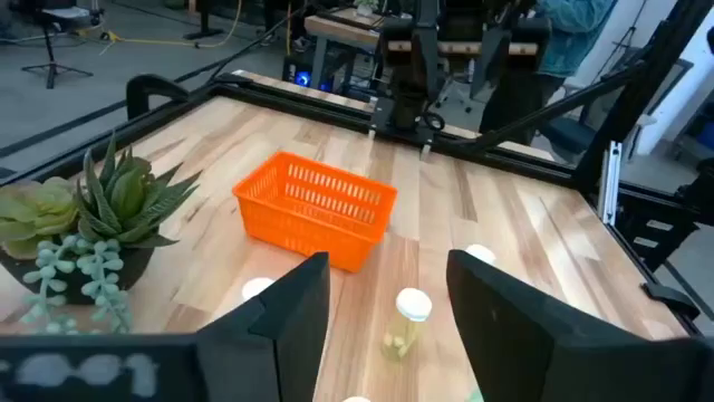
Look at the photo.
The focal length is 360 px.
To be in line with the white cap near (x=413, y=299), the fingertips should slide 3.0 centimeters to the right.
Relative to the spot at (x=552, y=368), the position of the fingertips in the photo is higher.
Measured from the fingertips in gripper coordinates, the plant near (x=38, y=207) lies 22.8 centimeters to the left, 2.9 centimeters down and 13.0 centimeters forward.
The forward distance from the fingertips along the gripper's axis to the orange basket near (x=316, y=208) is 32.0 centimeters.
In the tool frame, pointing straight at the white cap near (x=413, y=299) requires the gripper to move down.
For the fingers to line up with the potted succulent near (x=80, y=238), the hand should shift 20.0 centimeters to the left.
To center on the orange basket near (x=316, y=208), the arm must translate left.
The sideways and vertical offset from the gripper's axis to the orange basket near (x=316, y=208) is 6.5 centimeters to the left and 10.1 centimeters down.
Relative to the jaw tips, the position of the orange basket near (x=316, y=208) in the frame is higher.
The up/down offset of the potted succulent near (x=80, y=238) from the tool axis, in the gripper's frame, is 5.0 centimeters down.
